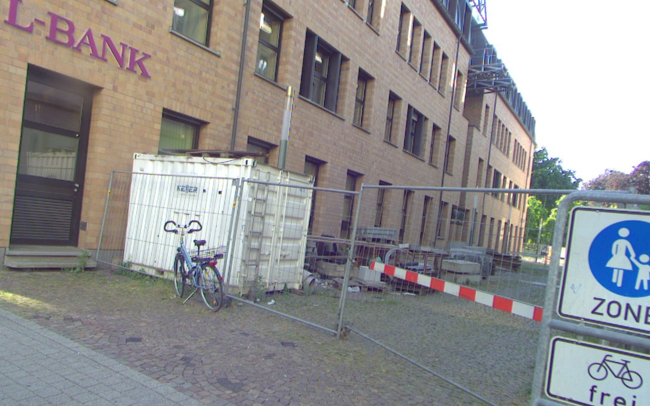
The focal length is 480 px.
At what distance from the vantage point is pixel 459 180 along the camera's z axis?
3146cm

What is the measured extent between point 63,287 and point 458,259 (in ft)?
44.9

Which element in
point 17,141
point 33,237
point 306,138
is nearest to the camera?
point 17,141

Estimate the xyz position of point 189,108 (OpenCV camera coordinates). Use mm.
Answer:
(-3237, -2158, 11311)

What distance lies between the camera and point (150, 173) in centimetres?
933

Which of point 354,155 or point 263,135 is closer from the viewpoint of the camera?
point 263,135

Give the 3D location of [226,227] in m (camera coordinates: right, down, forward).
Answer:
(-1.74, 0.42, 8.33)

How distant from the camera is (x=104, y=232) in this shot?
9.54 meters

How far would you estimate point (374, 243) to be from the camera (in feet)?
46.9

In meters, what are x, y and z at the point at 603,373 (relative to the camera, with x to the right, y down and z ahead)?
(3.68, 2.18, 6.61)

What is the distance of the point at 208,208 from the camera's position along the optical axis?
8562 mm

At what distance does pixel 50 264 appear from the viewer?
8.32m

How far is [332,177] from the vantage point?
57.1ft

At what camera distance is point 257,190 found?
27.5 ft

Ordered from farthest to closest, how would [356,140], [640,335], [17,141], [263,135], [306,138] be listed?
[356,140], [306,138], [263,135], [17,141], [640,335]

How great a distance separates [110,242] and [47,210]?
135cm

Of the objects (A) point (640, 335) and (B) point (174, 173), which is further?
(B) point (174, 173)

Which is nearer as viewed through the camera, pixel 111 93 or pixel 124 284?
pixel 124 284

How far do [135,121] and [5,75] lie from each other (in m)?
2.63

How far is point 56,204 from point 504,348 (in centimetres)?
837

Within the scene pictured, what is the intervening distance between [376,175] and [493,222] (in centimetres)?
2432

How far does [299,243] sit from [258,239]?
4.89ft

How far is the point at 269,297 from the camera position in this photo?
9006 mm
